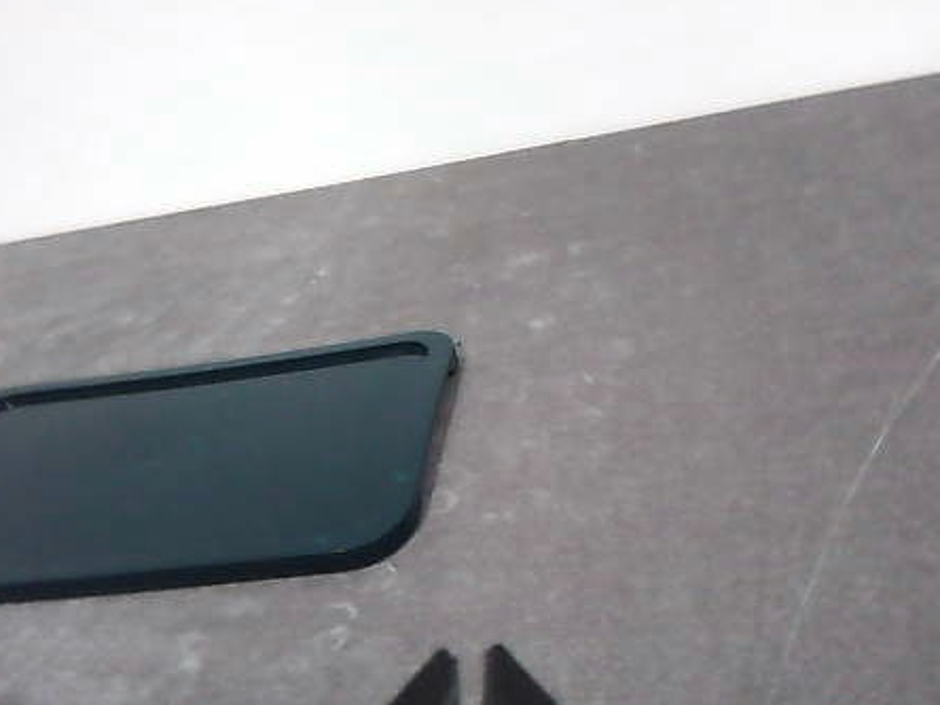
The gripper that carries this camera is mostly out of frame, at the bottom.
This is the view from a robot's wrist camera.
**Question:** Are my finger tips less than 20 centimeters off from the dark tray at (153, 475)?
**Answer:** No.

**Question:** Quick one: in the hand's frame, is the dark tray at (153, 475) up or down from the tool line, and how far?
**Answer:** 8.7 centimeters down.

